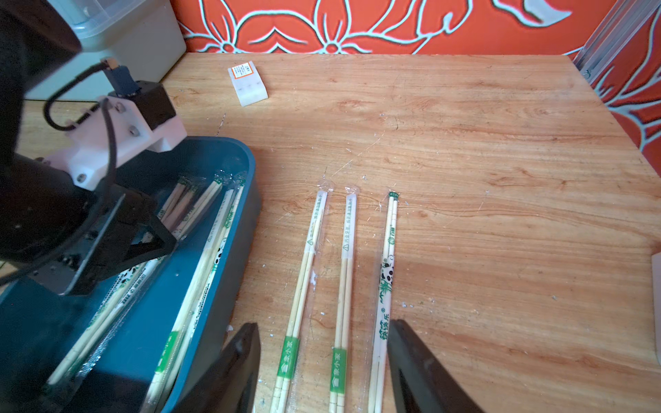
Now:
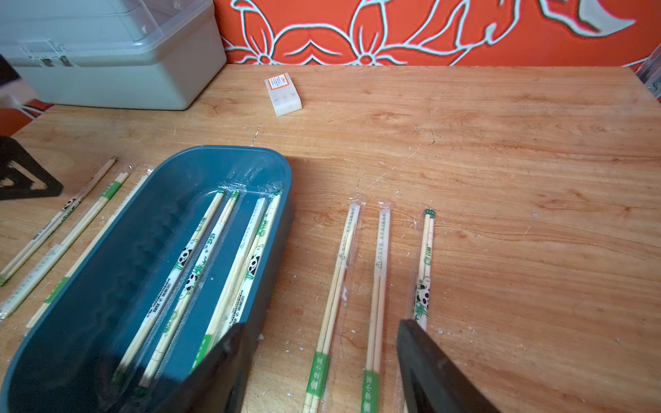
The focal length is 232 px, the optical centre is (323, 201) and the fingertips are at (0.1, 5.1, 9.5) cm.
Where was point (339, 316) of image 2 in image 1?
[308, 300]
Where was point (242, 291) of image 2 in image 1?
[208, 284]
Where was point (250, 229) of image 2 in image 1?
[218, 221]
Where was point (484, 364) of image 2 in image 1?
[443, 330]
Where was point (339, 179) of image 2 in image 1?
[307, 167]
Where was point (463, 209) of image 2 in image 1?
[424, 190]
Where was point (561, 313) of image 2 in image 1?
[508, 278]
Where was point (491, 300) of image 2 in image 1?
[449, 272]
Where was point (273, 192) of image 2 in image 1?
[239, 183]
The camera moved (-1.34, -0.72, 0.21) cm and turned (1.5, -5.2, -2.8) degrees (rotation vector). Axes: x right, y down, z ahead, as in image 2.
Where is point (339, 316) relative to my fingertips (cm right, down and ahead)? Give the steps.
Match in image 1: (308, 300)
Lens distortion: small
With the camera's turn undone = (308, 300) rotated by (-1.5, 5.2, 2.8) degrees = (324, 307)
Parallax in x = 324 - 339 = -15 px
Pixels from centre = 324 - 323 = 1 px
Depth = (focal length * move right - pixels from centre * move ahead) / parallax = (232 * (-1.34) - 1 * 0.21) / (-15) = (-310.88 - 0.21) / (-15) = -311.09 / (-15) = 20.7 cm
Right of the camera ≈ 1.4 cm
Down from the camera ≈ 9.6 cm
From the fingertips = (right, down, depth) - fingertips = (1.4, 9.6, 20.7) - (0.1, 5.1, 9.5) = (1.3, 4.5, 11.2) cm
Would closing now pinch that exact spot? no
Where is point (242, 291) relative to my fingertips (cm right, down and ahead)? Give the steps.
Match in image 1: (208, 284)
Lens distortion: small, but non-square pixels can throw off triangulation
Depth by eye ≈ 23.0 cm
Right of the camera ≈ -8.1 cm
Down from the camera ≈ 8.3 cm
From the fingertips = (right, down, depth) - fingertips = (-8.1, 8.3, 23.0) - (0.1, 5.1, 9.5) = (-8.2, 3.2, 13.5) cm
Would closing now pinch that exact spot? no
